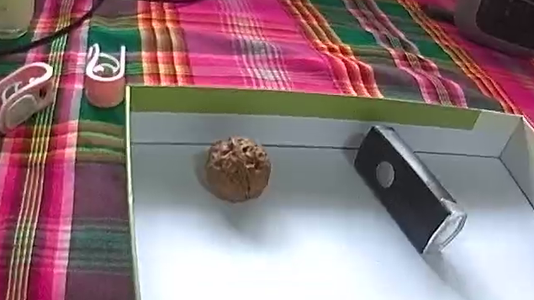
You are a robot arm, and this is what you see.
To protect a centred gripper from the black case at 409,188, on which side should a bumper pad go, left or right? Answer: Right
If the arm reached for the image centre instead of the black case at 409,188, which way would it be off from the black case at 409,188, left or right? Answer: Left
